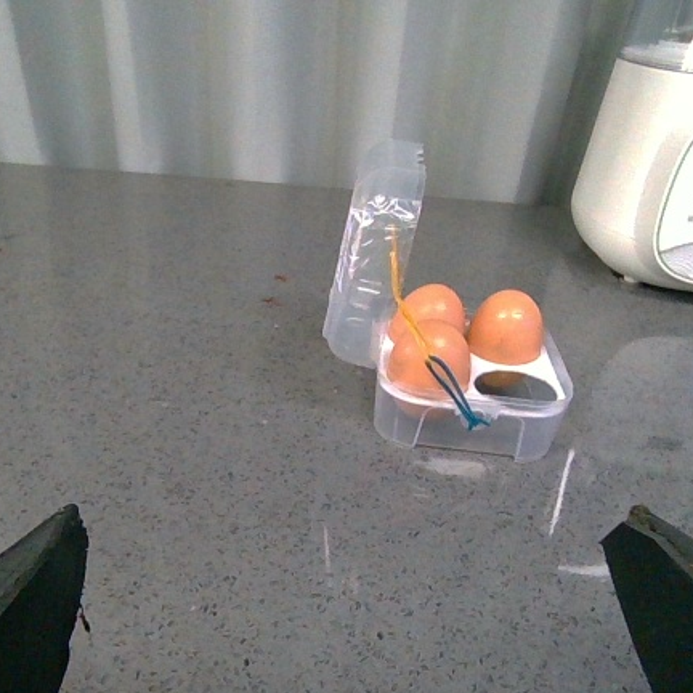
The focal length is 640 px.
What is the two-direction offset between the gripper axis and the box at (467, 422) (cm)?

7.8 centimeters to the right, 9.8 centimeters down

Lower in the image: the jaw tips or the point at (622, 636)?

the point at (622, 636)

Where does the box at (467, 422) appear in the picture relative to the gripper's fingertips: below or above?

above

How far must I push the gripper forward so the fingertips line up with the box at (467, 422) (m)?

approximately 0.185 meters

